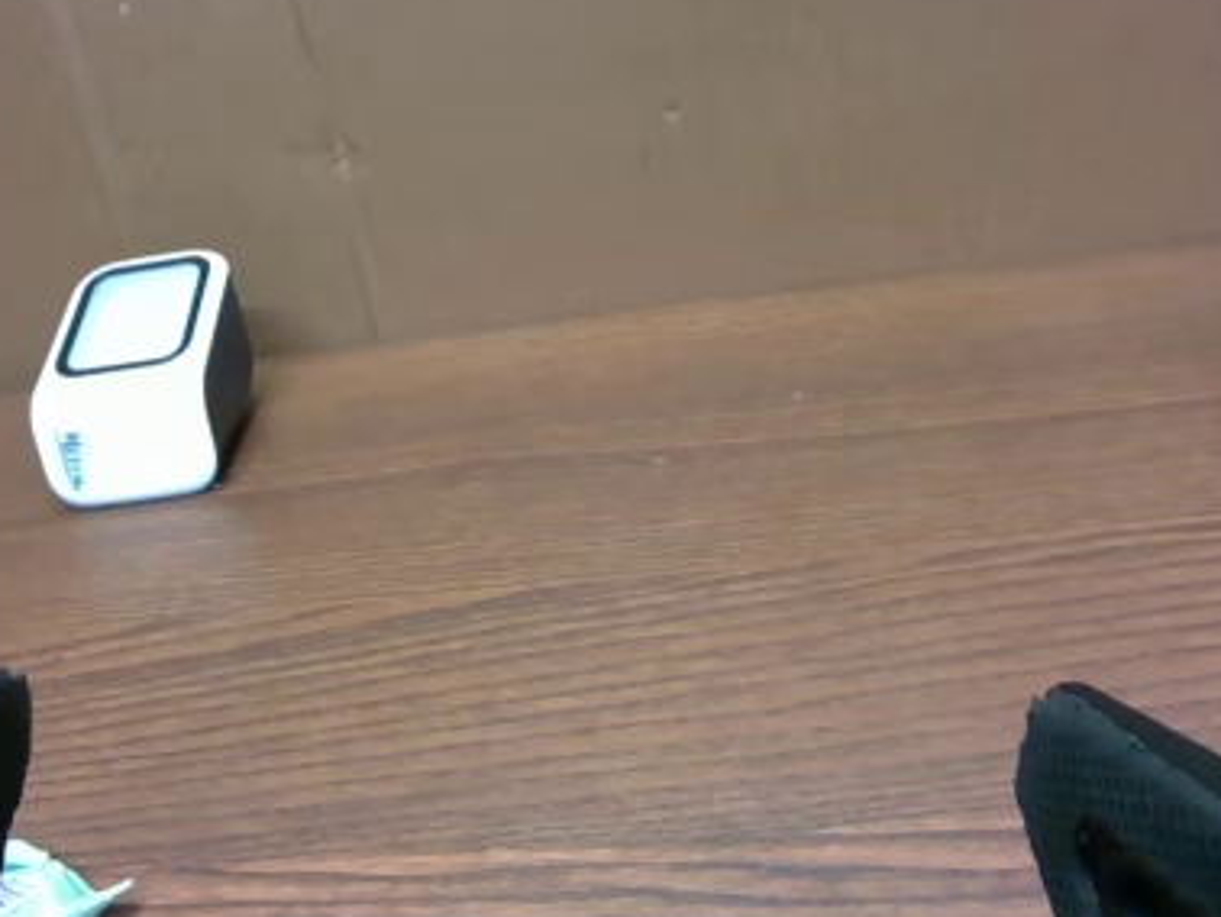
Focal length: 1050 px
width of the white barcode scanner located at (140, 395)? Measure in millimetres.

109 millimetres

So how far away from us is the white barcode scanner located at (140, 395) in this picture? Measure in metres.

0.505 metres

